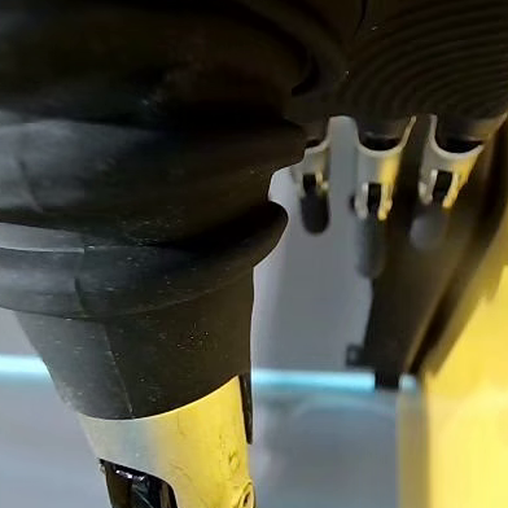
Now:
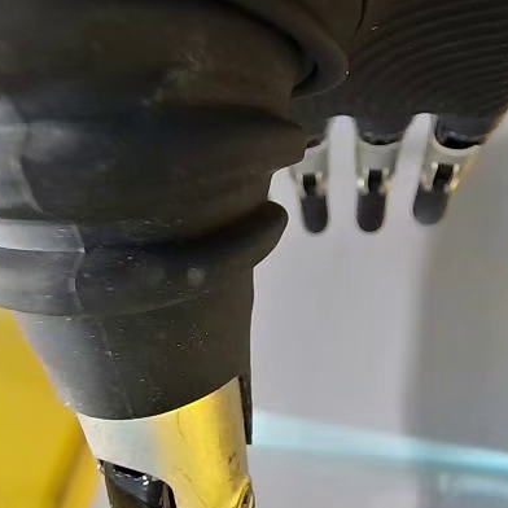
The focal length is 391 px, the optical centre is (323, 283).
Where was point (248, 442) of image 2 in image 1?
on the gripper
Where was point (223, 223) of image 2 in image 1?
on the gripper
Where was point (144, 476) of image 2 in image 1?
on the gripper
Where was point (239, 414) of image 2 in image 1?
on the gripper
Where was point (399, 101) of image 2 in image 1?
on the gripper
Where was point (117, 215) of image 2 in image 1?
on the gripper
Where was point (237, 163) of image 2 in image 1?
on the gripper
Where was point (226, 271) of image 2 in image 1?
on the gripper
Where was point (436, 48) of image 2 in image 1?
on the gripper
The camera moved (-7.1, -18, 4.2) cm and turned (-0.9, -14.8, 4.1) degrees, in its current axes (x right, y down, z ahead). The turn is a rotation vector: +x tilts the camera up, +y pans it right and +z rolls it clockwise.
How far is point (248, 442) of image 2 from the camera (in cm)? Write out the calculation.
In image 1: it moves with the camera, so can't triangulate
Estimated depth ≈ 9.8 cm
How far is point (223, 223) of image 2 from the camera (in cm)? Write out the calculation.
In image 1: it moves with the camera, so can't triangulate
Estimated depth ≈ 6.0 cm
